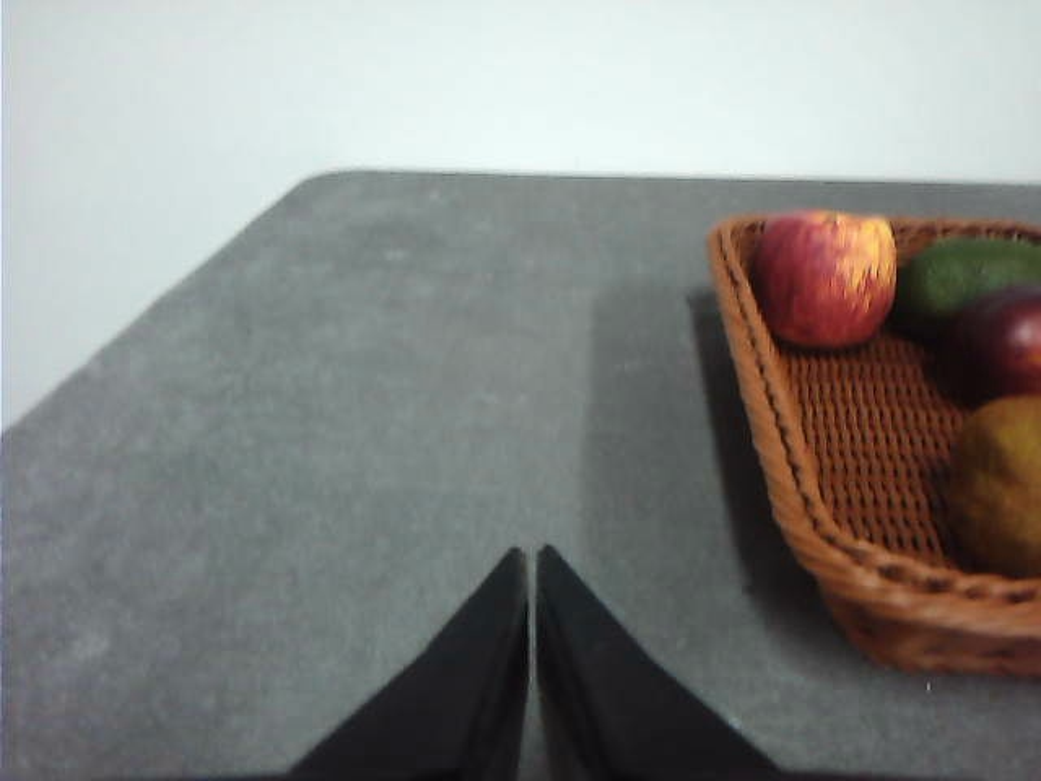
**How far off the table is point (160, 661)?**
0 cm

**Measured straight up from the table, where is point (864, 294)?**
5 cm

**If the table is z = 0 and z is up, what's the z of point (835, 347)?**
2 cm

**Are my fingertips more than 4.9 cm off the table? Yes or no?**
Yes

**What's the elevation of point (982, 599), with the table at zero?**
6 cm

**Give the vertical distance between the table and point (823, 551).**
6 cm

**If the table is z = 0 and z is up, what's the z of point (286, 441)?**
0 cm

